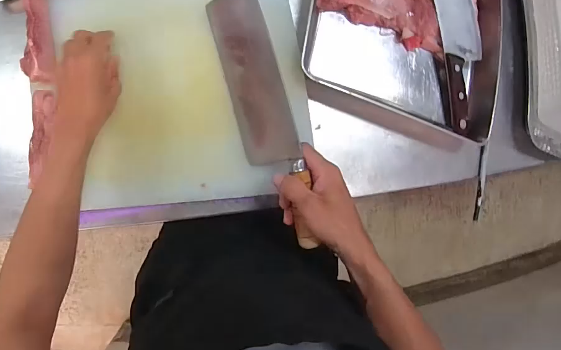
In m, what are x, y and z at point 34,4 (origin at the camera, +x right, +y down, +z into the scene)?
(-0.331, -0.254, 0.421)

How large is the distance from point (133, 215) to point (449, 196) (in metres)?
1.355

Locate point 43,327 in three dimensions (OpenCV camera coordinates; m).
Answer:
(-0.230, 0.161, 0.311)

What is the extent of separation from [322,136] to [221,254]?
0.217 metres

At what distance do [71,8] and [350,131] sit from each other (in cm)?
44.9

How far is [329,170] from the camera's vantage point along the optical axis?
431mm

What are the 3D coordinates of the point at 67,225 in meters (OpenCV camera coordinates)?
(-0.229, 0.057, 0.365)

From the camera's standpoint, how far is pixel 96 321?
1.350m

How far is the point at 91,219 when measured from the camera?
0.513 m

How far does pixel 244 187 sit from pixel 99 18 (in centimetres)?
31.7

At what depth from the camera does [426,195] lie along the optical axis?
1479 mm

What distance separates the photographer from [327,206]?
0.413m

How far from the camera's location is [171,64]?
1.568ft

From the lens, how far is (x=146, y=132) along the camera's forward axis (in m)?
0.484

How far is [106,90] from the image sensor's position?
0.408 metres

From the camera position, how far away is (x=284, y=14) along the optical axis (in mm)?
491
